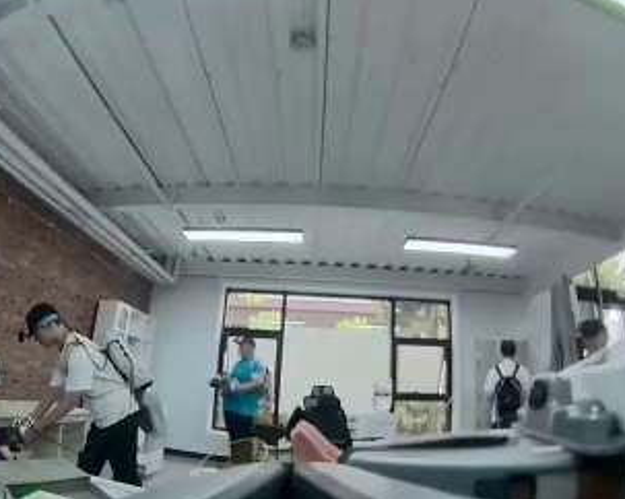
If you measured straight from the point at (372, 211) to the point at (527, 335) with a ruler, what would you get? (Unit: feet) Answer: 12.9
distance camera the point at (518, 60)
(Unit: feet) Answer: 5.4
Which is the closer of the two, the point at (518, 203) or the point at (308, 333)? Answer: point at (518, 203)
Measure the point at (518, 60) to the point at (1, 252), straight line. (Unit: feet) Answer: 12.8
